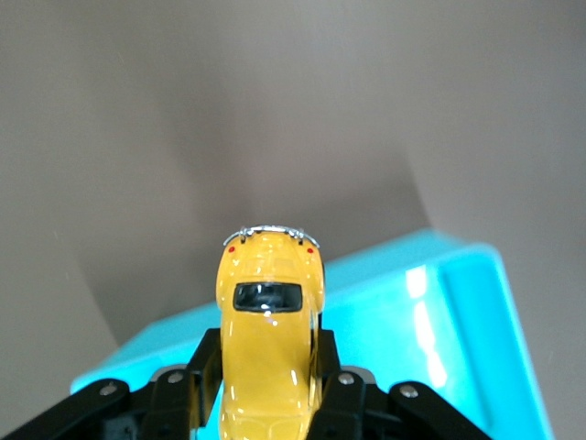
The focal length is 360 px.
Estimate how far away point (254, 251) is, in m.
0.143
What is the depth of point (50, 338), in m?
0.368
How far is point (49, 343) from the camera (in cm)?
36.9
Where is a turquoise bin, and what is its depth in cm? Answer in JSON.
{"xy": [419, 306], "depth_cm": 33.8}
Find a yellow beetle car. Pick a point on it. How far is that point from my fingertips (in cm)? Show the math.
Where the fingertips would meet: pixel (271, 350), depth ~ 16.4 cm
Yellow beetle car: pixel (269, 284), depth ~ 13.7 cm
Ahead = object depth - fingertip depth = 13.7 - 16.4 = -2.7 cm
Right of the fingertips ~ 0.1 cm
Down from the fingertips ~ -3.5 cm
Straight-line distance = sqrt(ahead**2 + right**2 + down**2) = sqrt((-2.7)**2 + 0.1**2 + (-3.5)**2) = 4.4 cm
